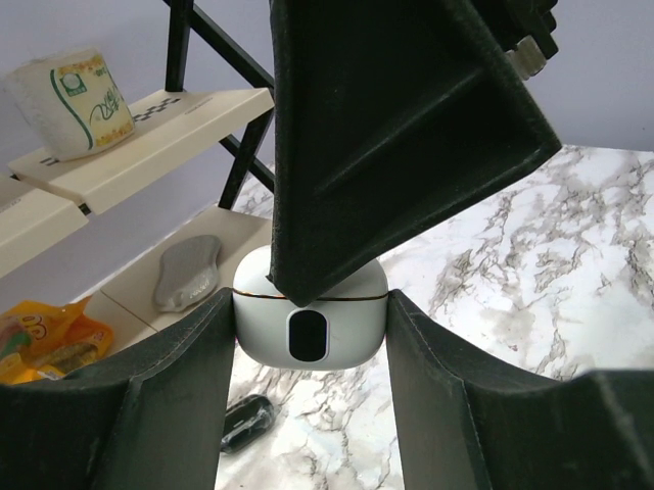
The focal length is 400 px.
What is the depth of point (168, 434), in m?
0.079
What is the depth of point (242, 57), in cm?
46.9
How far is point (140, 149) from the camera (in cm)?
39.8
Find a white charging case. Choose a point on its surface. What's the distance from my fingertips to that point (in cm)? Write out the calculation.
Where the fingertips would meet: at (312, 300), depth ≈ 14.9 cm
White charging case: at (334, 334), depth ≈ 13.1 cm
Ahead = object depth - fingertip depth = 13.1 - 14.9 = -1.8 cm
Right of the fingertips ≈ 0.8 cm
Down from the fingertips ≈ 0.9 cm
Distance = sqrt(ahead^2 + right^2 + down^2) = sqrt((-1.8)^2 + 0.8^2 + 0.9^2) = 2.2 cm
